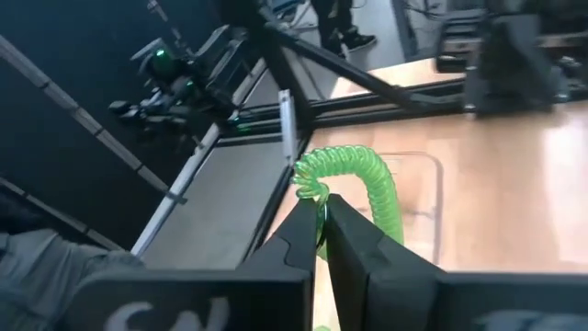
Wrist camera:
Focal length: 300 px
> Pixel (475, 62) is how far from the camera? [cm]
28.8
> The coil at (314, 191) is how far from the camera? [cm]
10.9
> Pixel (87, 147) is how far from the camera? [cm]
183.0
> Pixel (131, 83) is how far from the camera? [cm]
214.9
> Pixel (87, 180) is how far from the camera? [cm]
180.4
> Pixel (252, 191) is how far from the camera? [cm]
187.7
